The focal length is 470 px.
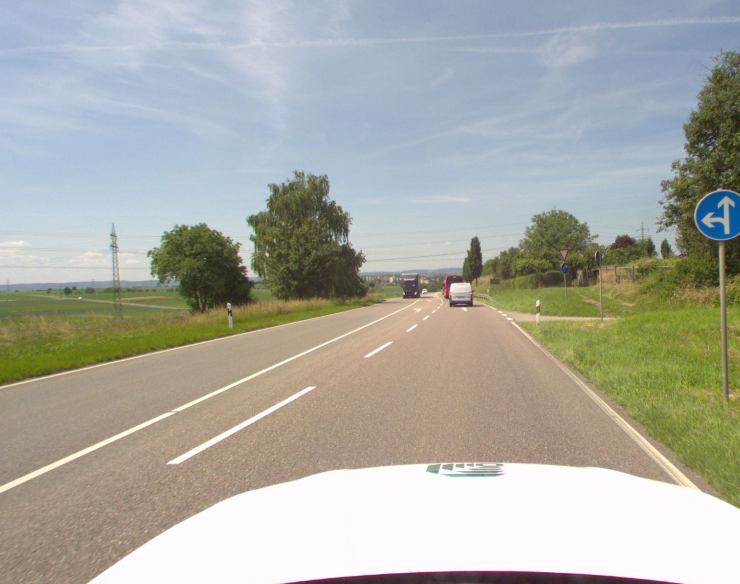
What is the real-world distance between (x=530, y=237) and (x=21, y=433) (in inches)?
2966

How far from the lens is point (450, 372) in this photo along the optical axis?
27.7 ft

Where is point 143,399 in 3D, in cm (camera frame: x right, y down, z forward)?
(-323, 156, 782)

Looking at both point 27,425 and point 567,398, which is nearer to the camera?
point 567,398

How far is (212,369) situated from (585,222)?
231 ft

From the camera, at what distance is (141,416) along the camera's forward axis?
258 inches

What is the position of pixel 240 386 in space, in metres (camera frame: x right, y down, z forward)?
(-1.98, 1.49, 8.11)

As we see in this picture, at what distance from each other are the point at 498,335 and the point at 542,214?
2505 inches

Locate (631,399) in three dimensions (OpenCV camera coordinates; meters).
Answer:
(3.18, 1.30, 5.31)

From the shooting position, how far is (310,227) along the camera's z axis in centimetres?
4637

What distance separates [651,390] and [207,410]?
5.81 m

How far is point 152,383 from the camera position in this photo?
9.09 m

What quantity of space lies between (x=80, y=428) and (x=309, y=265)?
119 ft

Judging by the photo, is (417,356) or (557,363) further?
(417,356)

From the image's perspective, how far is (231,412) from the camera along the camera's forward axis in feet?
21.2

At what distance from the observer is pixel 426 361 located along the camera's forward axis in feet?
32.2

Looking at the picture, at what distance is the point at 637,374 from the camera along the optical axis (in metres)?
6.45

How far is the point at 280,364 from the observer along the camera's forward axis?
34.1 feet

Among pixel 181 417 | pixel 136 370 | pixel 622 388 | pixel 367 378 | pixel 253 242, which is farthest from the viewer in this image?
pixel 253 242

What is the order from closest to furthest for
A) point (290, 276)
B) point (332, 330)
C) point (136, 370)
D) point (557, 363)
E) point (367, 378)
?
1. point (367, 378)
2. point (557, 363)
3. point (136, 370)
4. point (332, 330)
5. point (290, 276)

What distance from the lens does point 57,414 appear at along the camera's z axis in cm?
710

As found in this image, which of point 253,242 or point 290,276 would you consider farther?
point 253,242

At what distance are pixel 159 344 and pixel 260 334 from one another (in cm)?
435
